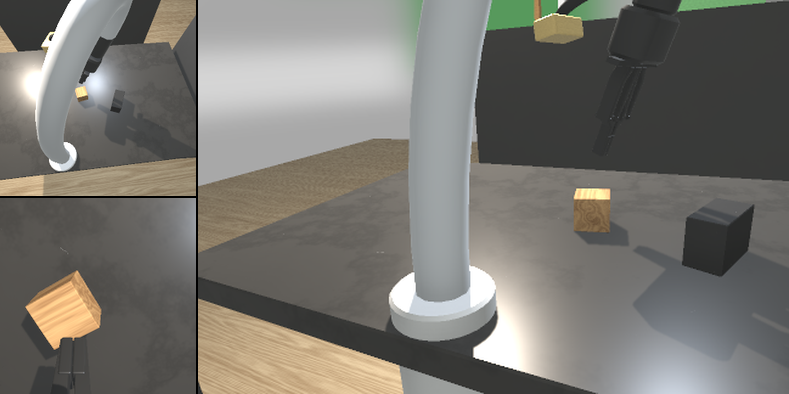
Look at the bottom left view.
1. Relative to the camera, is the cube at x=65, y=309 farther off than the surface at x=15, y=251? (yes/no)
no
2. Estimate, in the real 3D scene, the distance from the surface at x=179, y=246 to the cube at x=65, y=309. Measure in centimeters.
about 11.0 cm
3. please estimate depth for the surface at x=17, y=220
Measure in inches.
about 8.3 in
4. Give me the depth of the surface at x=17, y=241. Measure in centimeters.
about 21.7 cm
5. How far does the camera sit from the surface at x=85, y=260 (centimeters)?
about 21.9 cm
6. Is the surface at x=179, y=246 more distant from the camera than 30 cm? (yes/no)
no
